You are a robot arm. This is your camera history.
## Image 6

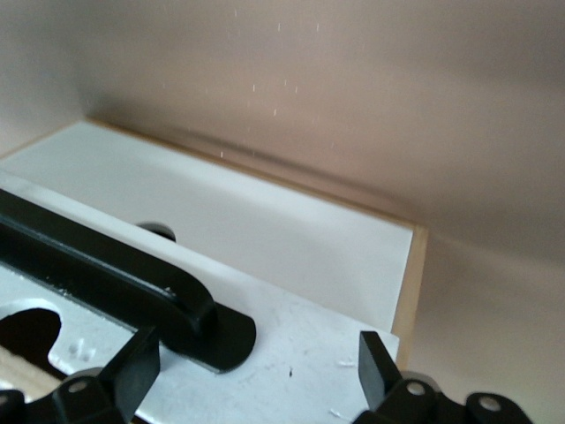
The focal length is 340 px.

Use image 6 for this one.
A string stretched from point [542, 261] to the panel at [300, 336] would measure 8 in.
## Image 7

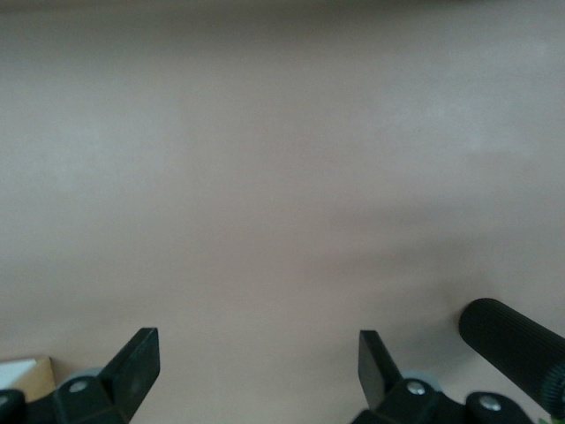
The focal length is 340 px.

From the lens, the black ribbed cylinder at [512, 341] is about 19 in away.
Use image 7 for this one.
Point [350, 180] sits 22 in from the camera.
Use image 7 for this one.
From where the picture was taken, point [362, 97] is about 22 in away.
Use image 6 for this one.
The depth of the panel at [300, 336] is 6 in.
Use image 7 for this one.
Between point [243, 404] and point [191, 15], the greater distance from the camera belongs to point [243, 404].
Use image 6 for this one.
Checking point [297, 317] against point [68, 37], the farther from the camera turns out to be point [68, 37].
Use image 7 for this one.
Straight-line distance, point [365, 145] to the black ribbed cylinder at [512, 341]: 14 in.
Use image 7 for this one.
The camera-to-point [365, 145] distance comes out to 22 in.
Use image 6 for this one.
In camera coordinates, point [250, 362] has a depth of 6 in.
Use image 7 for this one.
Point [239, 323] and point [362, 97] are 17 in apart.
